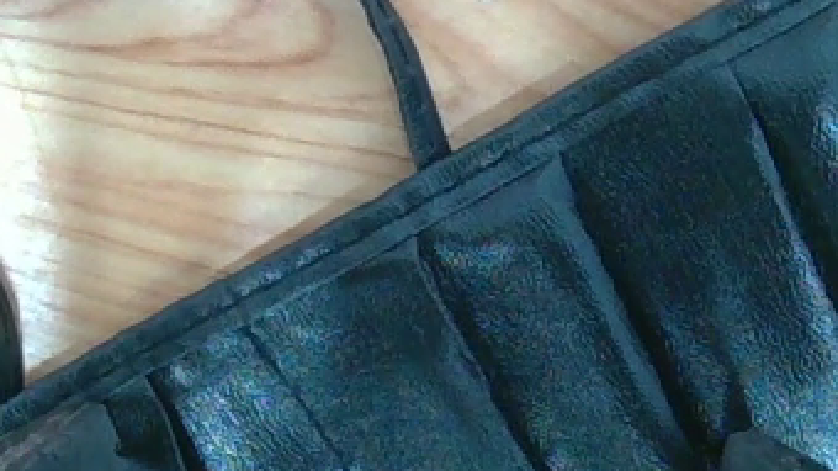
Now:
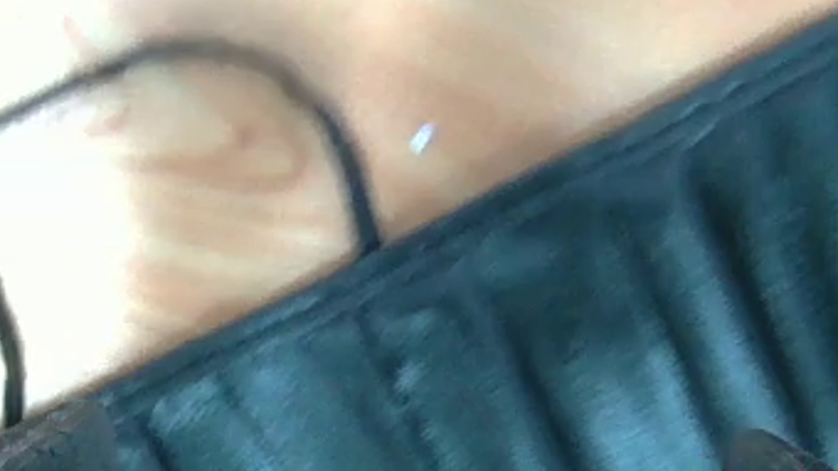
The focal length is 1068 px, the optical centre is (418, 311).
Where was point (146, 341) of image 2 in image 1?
[156, 274]
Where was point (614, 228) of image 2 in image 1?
[748, 120]
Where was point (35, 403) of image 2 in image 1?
[32, 365]
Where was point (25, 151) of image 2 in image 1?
out of view
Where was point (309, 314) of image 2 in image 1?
[356, 245]
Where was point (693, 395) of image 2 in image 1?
out of view
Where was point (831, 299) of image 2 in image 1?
out of view
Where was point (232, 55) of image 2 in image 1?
out of view
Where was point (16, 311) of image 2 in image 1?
out of view
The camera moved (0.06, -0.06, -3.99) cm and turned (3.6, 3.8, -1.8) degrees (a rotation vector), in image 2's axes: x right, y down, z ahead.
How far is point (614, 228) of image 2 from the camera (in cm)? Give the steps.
In image 1: (748, 120)
Lens distortion: small
Corrected for the turn = (748, 120) rotated by (-3.6, -3.8, 1.8) degrees = (674, 200)
Shift in x = 674 - 614 = 60 px
Pixels from centre = 674 - 418 = 256 px
Depth = (focal length · move right - pixels from centre · move ahead) / shift = (1068 · 0.06 - 256 · (-3.99)) / 60 = (64.08 - (-1021.44)) / 60 = 1085.52 / 60 = 18.1 cm
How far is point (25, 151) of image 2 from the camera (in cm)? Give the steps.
In image 1: out of view, so can't triangulate
Depth by eye ≈ 17.0 cm
